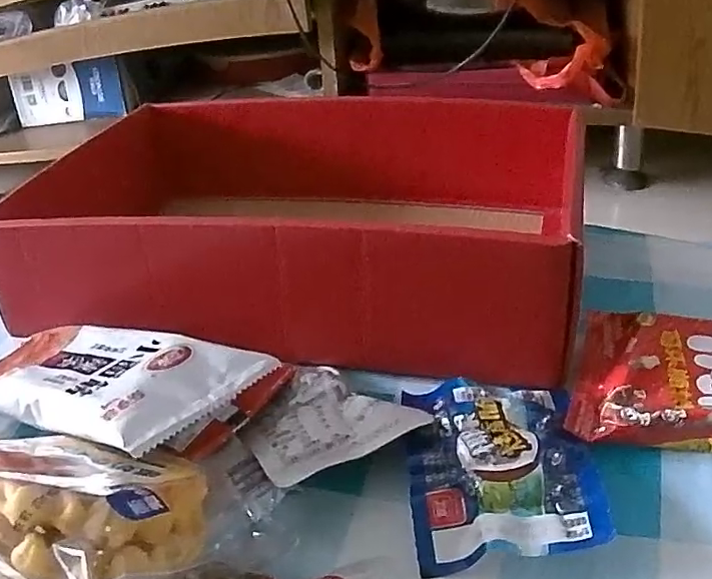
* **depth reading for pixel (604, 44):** 93.3 cm
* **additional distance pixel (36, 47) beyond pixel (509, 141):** 59.9 cm
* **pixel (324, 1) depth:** 94.7 cm
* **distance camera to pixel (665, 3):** 81.7 cm
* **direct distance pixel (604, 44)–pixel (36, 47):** 81.0 cm
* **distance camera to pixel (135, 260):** 32.3 cm
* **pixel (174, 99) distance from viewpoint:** 117.6 cm
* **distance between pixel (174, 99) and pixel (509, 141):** 86.3 cm
